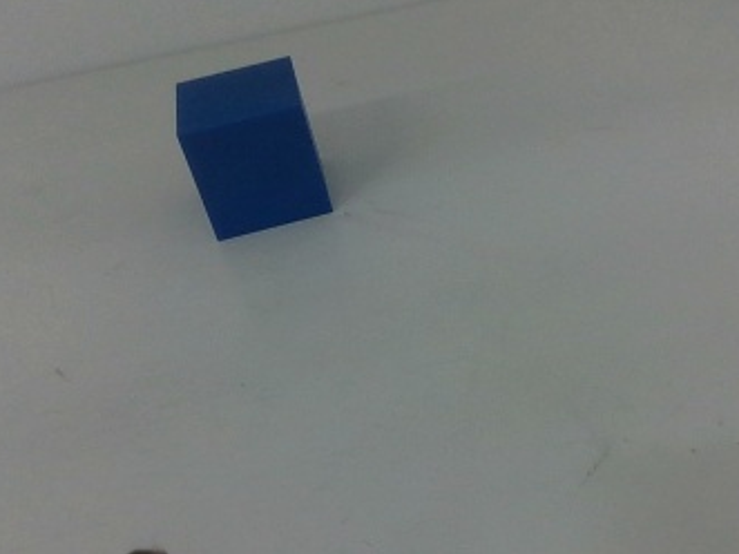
Guess how far the blue cube is from the lens. (in centimeters) Number only. 40.2
For my lab report, what is the width of the blue cube, in centimeters? Number only. 5.1
